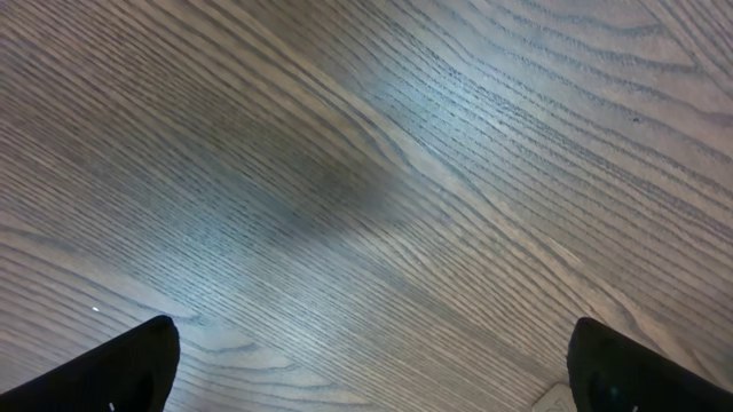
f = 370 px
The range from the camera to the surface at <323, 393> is 25.4 cm.
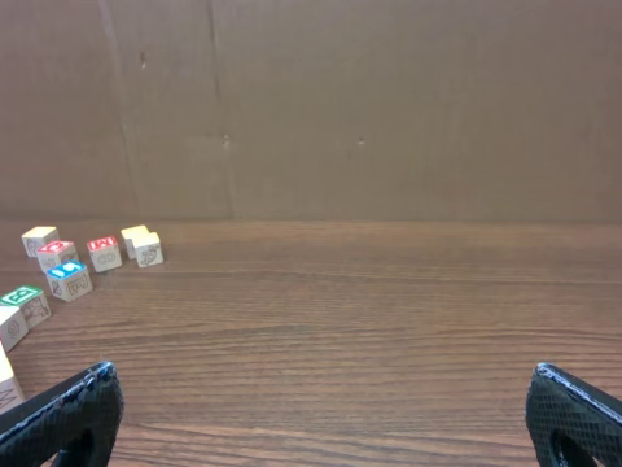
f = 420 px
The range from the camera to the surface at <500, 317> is 40.8 cm.
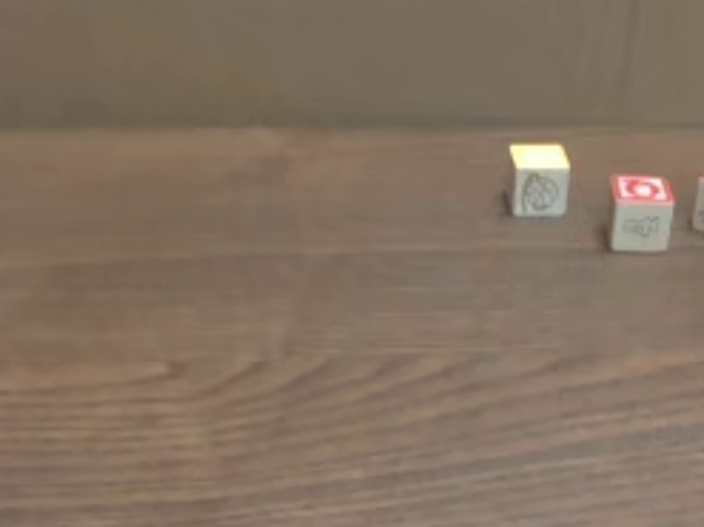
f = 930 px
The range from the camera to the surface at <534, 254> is 47.1 cm.
